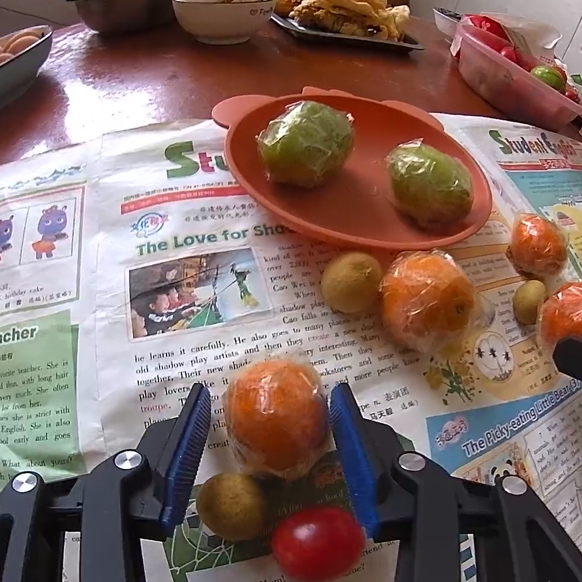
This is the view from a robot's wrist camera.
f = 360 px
- the orange fruit located at (273,403) broader than 60 mm
Return a boolean.
- False
- Say which is nearer to the lens: the newspaper or the salmon-coloured plate.
- I'd say the newspaper.
- How far is the salmon-coloured plate located at (350,211) to the newspaper located at (45,307)? Answer in mm. Roughly is fine.
- Roughly 161 mm in a straight line.
- Give me the depth of the orange fruit located at (273,403). Answer in mm. Roughly is fine.
- Maybe 99 mm.
